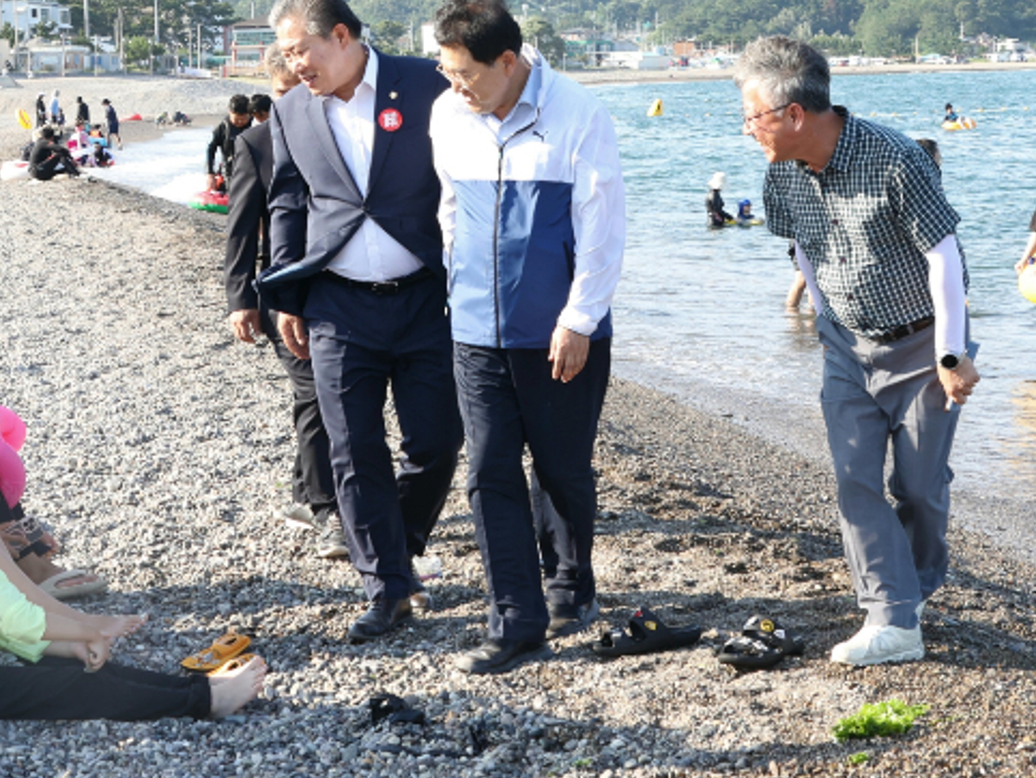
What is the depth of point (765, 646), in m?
3.70
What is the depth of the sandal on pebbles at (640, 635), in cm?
384.6
